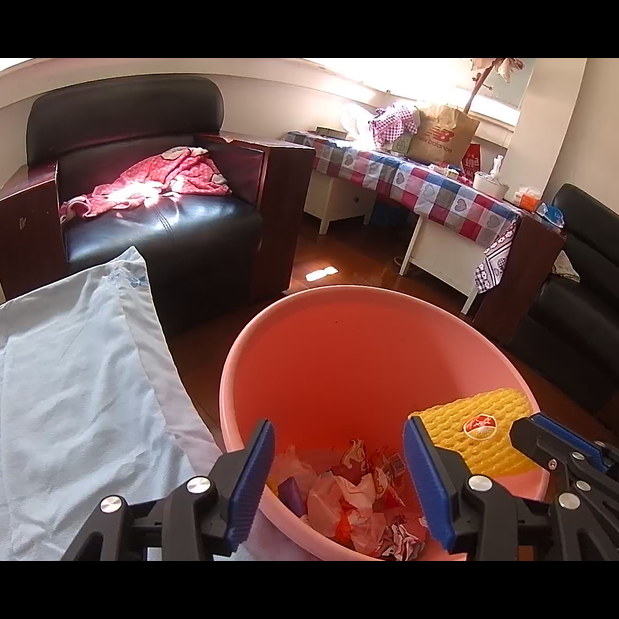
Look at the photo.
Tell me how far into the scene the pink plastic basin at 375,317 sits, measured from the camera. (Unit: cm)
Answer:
27.0 centimetres
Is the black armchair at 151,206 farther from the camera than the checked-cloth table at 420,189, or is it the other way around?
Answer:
The checked-cloth table
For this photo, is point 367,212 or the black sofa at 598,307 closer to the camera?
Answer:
The black sofa at 598,307
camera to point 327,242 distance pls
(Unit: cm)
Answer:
164.1 centimetres
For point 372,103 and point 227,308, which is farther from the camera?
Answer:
Point 372,103
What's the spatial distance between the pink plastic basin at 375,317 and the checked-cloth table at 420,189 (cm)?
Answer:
115.7 centimetres
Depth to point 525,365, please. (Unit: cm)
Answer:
105.7 centimetres
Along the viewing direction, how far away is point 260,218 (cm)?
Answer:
88.0 centimetres
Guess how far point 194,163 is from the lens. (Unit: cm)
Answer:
95.6 centimetres
